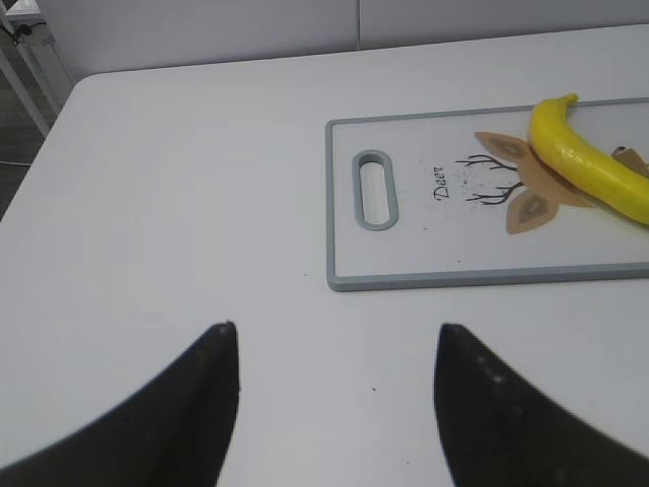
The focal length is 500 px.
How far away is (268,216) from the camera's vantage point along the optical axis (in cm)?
48.0

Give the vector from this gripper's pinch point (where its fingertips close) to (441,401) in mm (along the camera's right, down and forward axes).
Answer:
(24, 7, -7)

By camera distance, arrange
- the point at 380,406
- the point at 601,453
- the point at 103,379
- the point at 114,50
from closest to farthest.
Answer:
the point at 601,453 → the point at 380,406 → the point at 103,379 → the point at 114,50

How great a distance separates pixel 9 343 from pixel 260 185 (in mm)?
255

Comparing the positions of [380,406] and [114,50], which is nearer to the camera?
[380,406]

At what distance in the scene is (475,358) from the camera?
9.8cm

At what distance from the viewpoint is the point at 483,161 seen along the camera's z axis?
0.500m

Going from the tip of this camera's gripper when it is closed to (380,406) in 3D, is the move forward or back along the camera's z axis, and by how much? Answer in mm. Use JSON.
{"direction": "forward", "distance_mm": 230}

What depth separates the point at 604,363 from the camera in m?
0.359

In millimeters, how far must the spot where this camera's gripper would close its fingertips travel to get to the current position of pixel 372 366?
261

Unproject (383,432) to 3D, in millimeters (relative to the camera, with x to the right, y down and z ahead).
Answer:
(38, 138, 337)

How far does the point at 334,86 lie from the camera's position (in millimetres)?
620

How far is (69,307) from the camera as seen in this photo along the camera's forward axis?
427mm

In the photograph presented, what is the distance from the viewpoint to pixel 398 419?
34.2 cm

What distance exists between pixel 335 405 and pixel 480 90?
0.412 m

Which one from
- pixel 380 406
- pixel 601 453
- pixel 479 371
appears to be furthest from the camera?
pixel 380 406

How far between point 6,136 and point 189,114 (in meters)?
1.769

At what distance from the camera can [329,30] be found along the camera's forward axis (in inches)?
25.99

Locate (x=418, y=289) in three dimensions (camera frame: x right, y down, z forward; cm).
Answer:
(7.5, 5.1, 41.3)

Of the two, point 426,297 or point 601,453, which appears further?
point 426,297

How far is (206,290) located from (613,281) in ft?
1.099

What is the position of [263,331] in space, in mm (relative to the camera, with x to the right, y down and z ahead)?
(-51, 82, 397)

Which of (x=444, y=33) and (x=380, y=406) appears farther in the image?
(x=444, y=33)

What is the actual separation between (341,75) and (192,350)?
0.581 m

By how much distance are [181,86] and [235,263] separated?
31.5 centimetres

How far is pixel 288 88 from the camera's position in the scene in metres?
0.625

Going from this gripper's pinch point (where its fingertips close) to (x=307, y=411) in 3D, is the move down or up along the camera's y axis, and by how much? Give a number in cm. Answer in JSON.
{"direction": "down", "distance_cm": 9.6}
